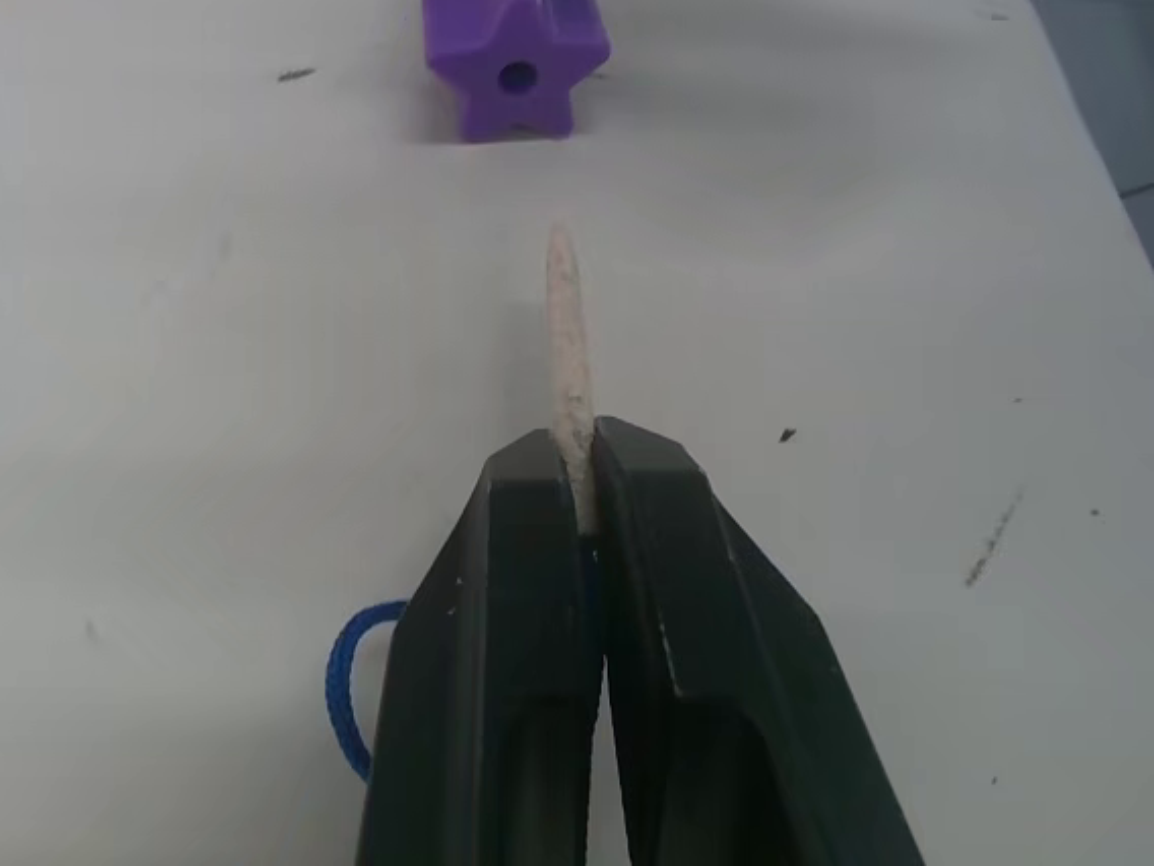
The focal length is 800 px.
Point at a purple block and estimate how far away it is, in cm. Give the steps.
Location: (515, 33)
Endpoints: (426, 55), (593, 2)
Apparent size = sqrt((593 - 426)^2 + (55 - 2)^2) = 175 px
True size: about 3.2 cm
Distance from the camera = focal length * true size / apparent size = 800 * 3.2 / 175 = 14.6 cm
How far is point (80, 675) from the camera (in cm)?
10.5
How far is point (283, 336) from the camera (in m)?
0.13
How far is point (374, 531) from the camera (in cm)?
11.5
